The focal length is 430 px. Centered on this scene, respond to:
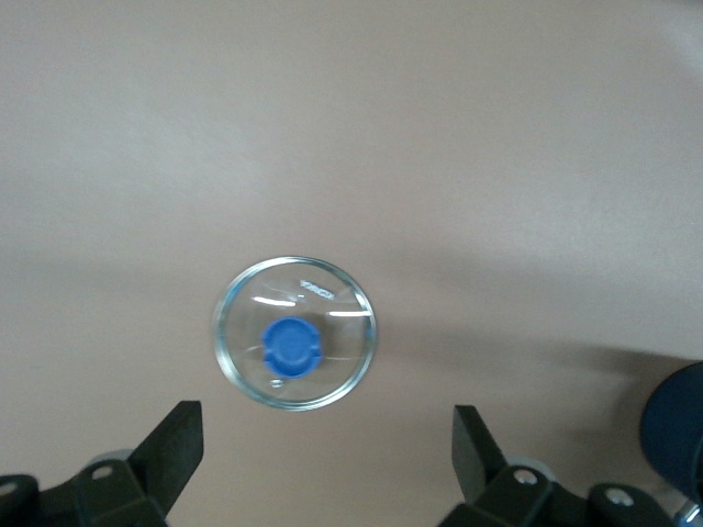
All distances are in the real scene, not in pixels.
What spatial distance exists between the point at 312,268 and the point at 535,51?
1.078ft

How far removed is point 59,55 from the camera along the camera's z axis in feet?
1.377

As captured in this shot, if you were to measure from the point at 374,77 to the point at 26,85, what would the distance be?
34.8 cm

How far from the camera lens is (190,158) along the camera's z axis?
0.439 metres

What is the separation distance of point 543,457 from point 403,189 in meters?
0.356

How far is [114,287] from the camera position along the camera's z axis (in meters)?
0.451

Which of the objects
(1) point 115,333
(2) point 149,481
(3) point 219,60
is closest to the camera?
(2) point 149,481

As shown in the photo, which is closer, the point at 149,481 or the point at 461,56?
the point at 149,481

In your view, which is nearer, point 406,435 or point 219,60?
point 219,60

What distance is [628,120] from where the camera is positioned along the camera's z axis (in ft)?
1.500

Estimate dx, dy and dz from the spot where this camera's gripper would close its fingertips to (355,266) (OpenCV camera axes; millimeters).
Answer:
(11, -64, 298)

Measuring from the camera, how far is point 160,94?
16.91 inches

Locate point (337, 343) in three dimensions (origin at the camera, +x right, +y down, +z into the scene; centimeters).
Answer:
(-1.9, 8.3, 47.1)

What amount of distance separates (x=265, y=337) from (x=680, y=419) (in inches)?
17.37

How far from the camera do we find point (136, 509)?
0.084m

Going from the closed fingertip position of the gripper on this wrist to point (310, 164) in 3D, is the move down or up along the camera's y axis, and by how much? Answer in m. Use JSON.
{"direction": "up", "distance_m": 0.171}

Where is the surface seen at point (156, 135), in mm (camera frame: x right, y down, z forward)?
(-204, -136, 434)

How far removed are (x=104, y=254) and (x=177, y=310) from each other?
95 mm

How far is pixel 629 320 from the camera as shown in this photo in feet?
1.595

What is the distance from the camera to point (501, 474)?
0.107 meters

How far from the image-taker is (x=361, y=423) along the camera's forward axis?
48.5 centimetres

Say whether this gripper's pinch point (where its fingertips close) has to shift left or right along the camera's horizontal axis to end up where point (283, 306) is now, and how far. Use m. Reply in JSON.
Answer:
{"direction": "left", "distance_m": 0.067}

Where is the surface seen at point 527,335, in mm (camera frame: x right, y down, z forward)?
(196, 76, 482)

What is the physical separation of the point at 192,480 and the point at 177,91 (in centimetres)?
42.6

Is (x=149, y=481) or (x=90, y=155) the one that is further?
(x=90, y=155)

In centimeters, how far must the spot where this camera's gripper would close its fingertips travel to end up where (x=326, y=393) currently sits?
32.4

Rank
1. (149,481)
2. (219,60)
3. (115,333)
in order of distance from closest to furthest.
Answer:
(149,481)
(219,60)
(115,333)
